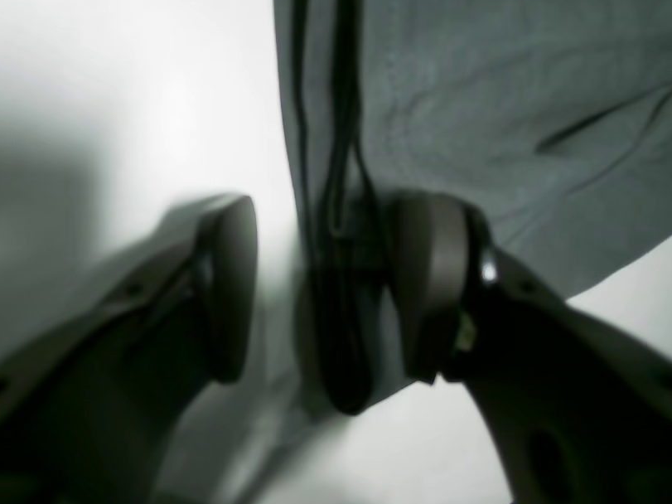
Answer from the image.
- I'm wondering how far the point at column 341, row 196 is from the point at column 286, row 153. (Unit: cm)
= 1.7
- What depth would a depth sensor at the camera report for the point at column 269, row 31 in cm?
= 10.2
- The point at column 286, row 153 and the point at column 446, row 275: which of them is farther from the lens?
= point at column 286, row 153
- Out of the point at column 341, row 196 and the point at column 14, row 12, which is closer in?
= point at column 14, row 12
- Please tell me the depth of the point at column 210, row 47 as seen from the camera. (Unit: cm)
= 9.9
